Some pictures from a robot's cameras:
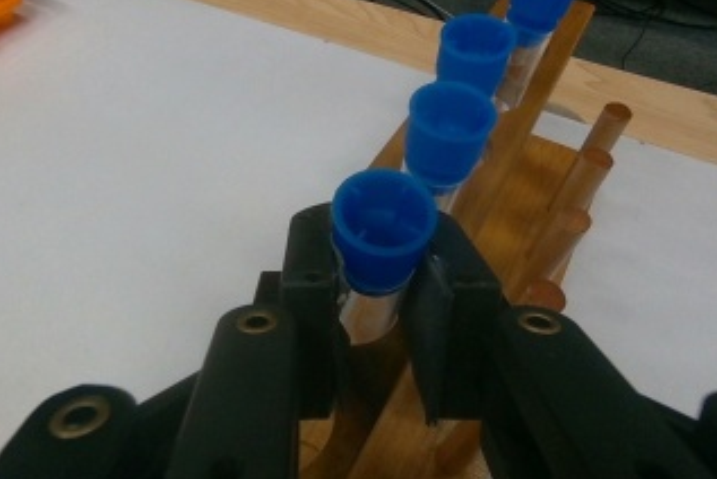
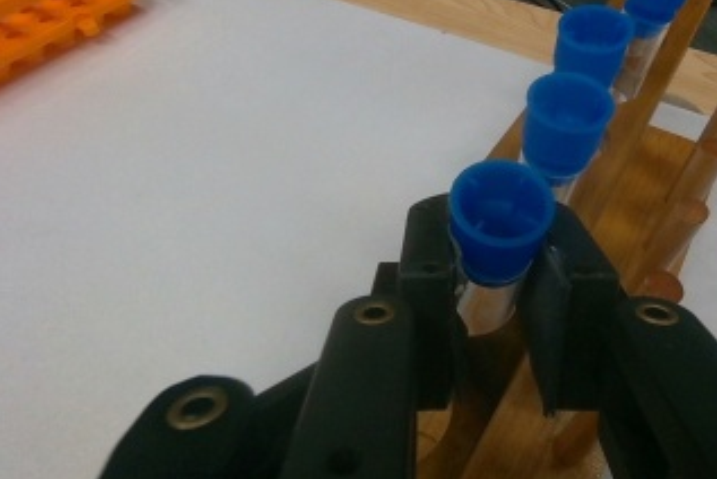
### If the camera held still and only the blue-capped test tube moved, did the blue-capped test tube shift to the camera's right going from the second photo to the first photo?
No

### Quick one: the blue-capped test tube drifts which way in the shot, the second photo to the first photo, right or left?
Left

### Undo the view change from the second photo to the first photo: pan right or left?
Left

